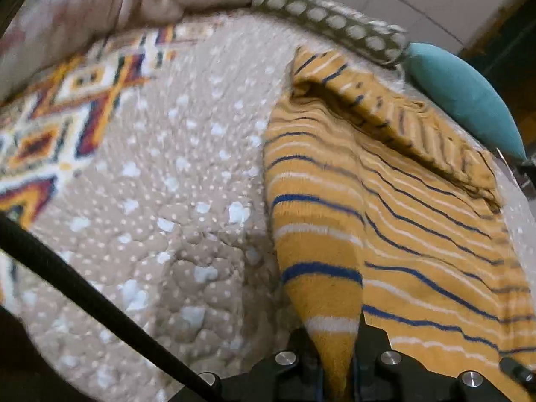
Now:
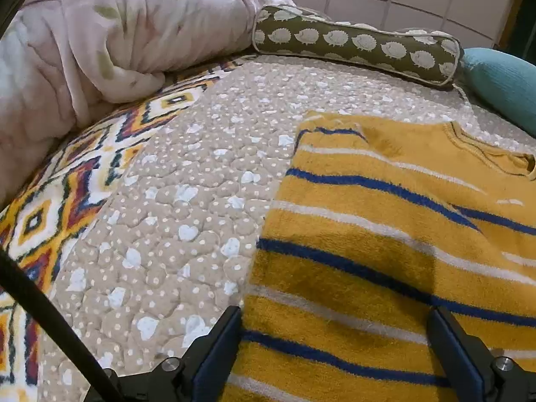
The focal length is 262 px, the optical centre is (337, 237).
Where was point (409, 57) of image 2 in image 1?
[364, 40]
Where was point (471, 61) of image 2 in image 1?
[413, 52]
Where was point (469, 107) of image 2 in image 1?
[401, 83]
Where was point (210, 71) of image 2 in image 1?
[218, 15]
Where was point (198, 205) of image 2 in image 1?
[221, 86]
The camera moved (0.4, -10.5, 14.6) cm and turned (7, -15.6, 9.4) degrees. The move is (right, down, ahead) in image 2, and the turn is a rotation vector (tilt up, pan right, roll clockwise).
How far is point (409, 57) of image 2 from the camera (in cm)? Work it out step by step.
In image 1: (364, 40)
Lens distortion: too large to triangulate
Estimated depth ~ 36.9 cm
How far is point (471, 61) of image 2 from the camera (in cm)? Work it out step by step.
In image 1: (413, 52)
Lens distortion: too large to triangulate
Estimated depth ~ 35.1 cm
